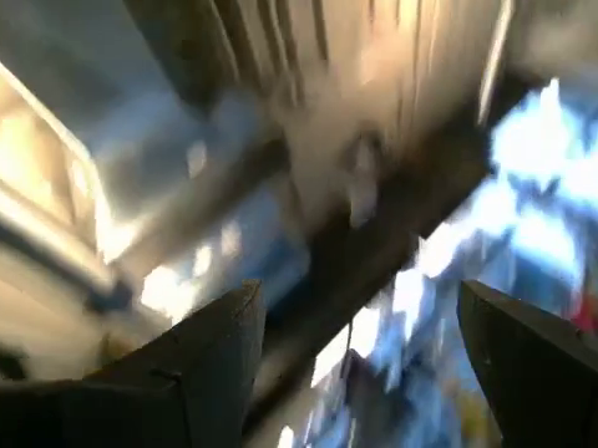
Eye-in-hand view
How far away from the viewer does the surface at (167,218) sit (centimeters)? 146.5cm
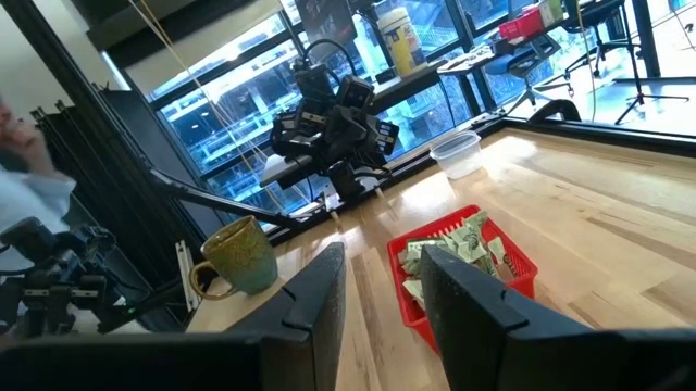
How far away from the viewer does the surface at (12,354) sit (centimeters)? 3.5cm
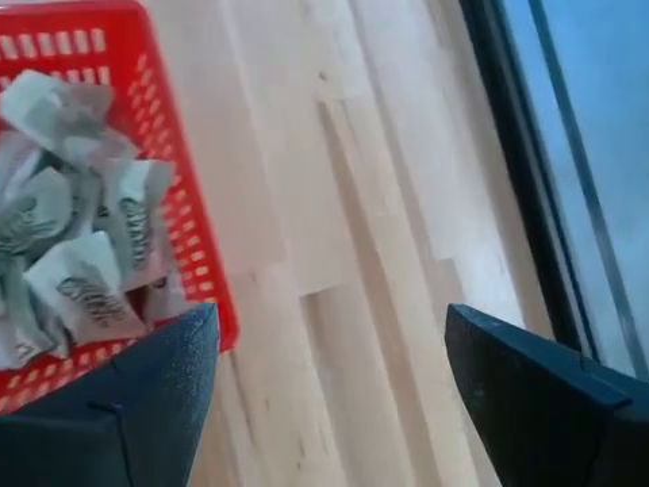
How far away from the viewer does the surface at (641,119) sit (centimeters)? 185.6cm
